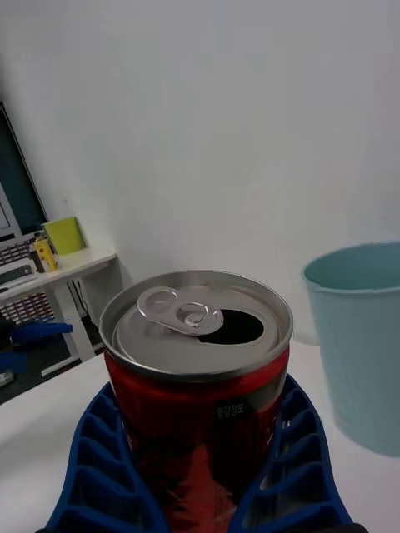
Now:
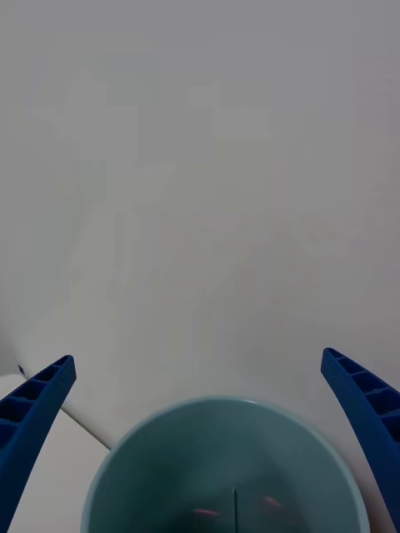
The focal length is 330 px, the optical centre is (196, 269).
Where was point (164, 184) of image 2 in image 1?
[313, 127]
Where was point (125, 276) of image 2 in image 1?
[288, 198]
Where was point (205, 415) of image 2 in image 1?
[355, 256]
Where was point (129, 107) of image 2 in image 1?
[286, 87]
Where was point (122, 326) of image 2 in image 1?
[286, 235]
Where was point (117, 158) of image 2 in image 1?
[278, 121]
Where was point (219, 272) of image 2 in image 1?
[355, 170]
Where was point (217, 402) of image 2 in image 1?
[362, 248]
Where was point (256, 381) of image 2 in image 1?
[387, 234]
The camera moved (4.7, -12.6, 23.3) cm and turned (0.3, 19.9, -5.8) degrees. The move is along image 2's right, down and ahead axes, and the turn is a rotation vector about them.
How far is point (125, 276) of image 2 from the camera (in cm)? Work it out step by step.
Same point in image 1: (288, 198)
Lens distortion: small
With the camera's turn undone = (288, 198) rotated by (-0.3, -19.9, 5.8) degrees = (178, 206)
Disparity in y = 206 - 276 = -70 px
Pixels from centre = 206 - 269 = -63 px
Depth = (focal length * move down - pixels from centre * move ahead) / disparity = (330 * (-12.6) - (-63) * 23.3) / (-70) = (-4158 - (-1467.9)) / (-70) = -2690.1 / (-70) = 38.4 cm
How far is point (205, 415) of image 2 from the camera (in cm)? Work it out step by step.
Same point in image 1: (355, 256)
Lens distortion: small
With the camera's turn undone = (355, 256) rotated by (-0.3, -19.9, 5.8) degrees = (230, 268)
Disparity in y = 268 - 415 = -147 px
Pixels from centre = 268 - 269 = -1 px
Depth = (focal length * move down - pixels from centre * move ahead) / disparity = (330 * (-12.6) - (-1) * 23.3) / (-147) = (-4158 - (-23.3)) / (-147) = -4134.7 / (-147) = 28.1 cm
